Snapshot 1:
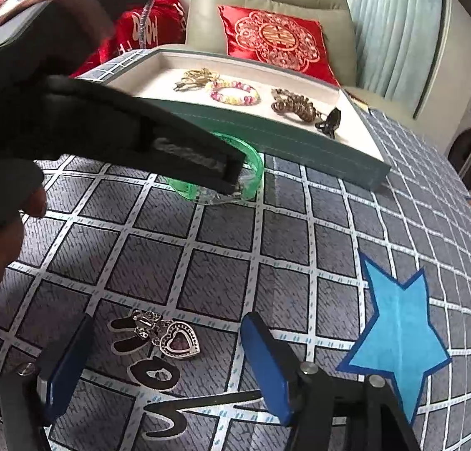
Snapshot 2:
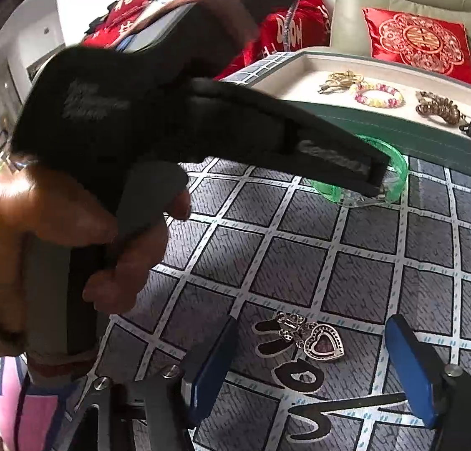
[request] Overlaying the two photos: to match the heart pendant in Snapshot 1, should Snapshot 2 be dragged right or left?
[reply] left
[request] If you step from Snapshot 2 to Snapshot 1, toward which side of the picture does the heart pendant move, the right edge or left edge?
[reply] left edge
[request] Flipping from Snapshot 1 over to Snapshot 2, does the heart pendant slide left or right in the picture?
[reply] right
